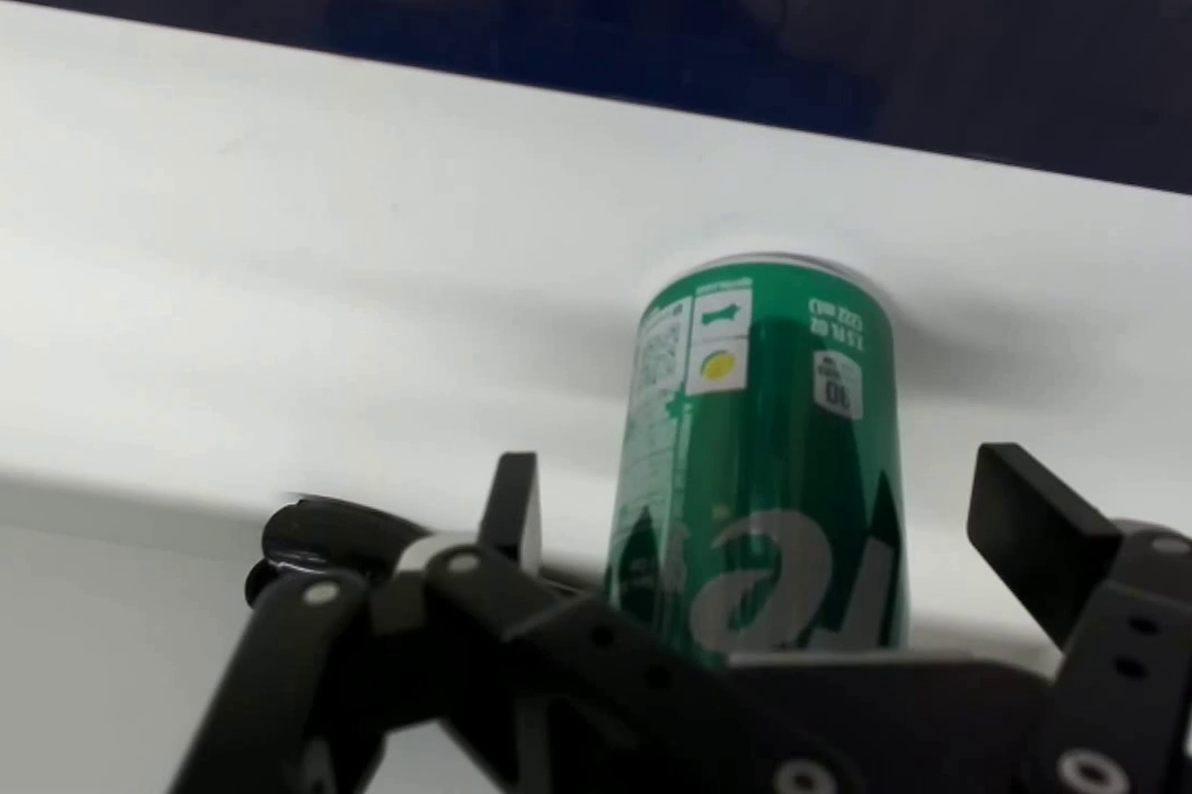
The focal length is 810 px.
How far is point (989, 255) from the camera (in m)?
0.16
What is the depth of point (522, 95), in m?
0.14
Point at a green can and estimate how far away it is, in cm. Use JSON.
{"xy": [755, 566], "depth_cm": 13.3}
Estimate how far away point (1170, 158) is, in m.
0.14
